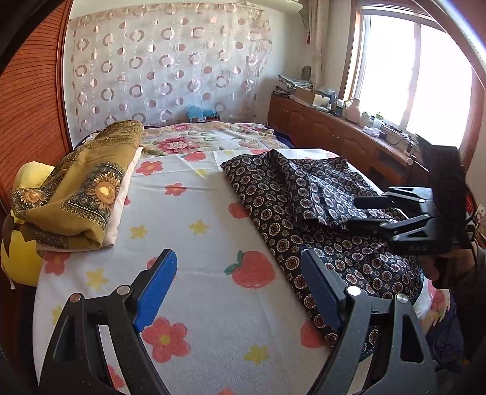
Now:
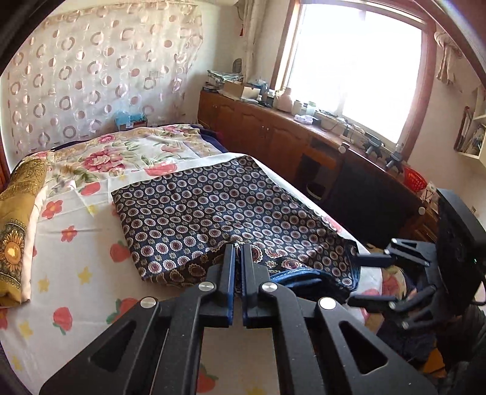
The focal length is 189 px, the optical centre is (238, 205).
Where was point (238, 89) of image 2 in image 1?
[309, 96]
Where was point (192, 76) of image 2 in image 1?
[263, 79]
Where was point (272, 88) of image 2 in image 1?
[341, 98]
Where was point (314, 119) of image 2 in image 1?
[381, 132]
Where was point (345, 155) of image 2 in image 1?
[411, 168]
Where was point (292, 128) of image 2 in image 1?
[360, 139]
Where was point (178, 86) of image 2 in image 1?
[250, 88]
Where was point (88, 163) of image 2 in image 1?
[163, 146]
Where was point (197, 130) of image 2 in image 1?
[272, 131]
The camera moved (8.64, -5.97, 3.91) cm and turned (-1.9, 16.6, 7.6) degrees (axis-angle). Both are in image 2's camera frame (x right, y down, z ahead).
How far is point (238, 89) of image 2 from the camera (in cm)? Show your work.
Match in image 1: (309, 96)
Lens distortion: too large to triangulate
Depth ~ 159.4 cm
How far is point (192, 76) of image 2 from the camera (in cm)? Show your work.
Match in image 1: (263, 79)
Lens distortion: too large to triangulate
Depth ~ 170.3 cm
